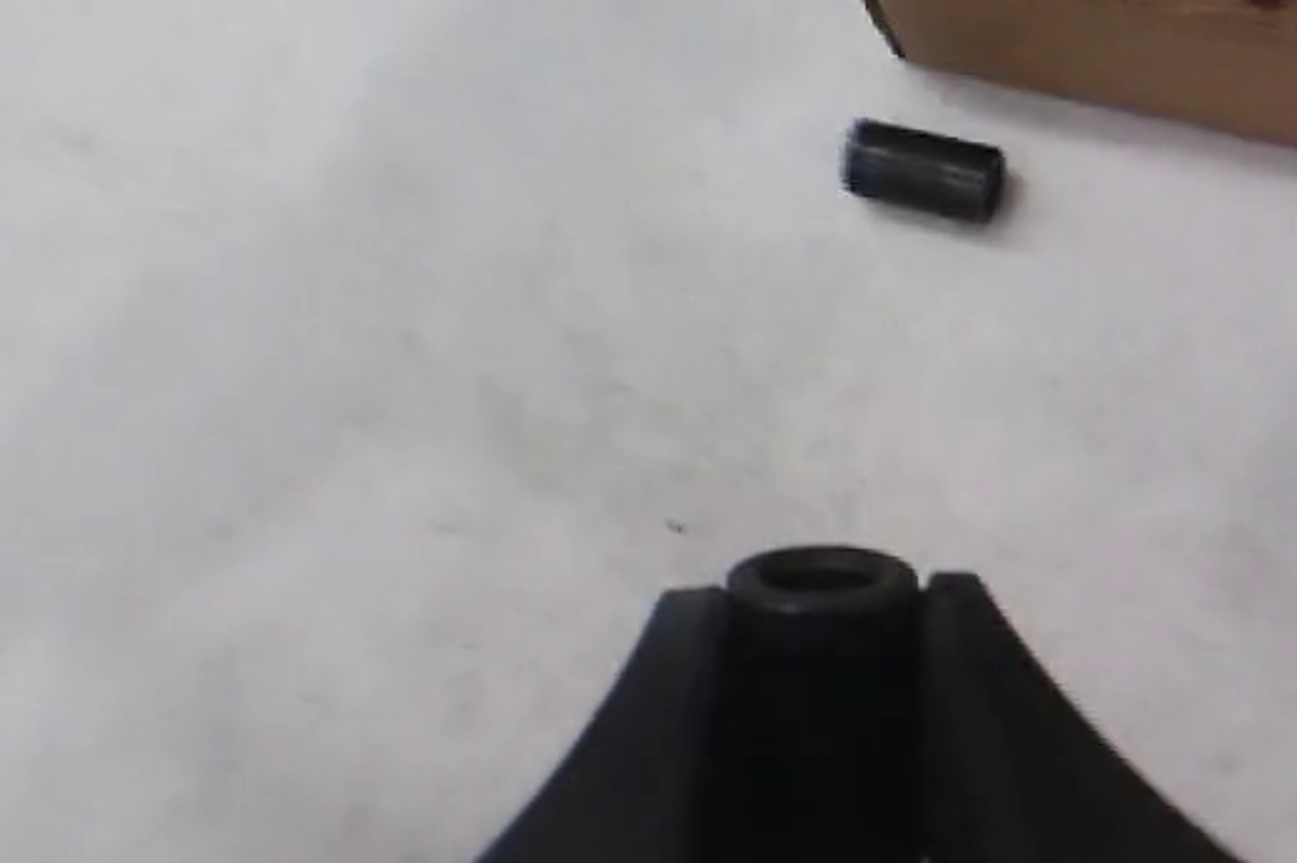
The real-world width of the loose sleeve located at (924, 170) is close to 18 millimetres.
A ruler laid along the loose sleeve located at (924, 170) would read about 38 millimetres.
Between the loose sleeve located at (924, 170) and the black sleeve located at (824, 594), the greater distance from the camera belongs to the loose sleeve.
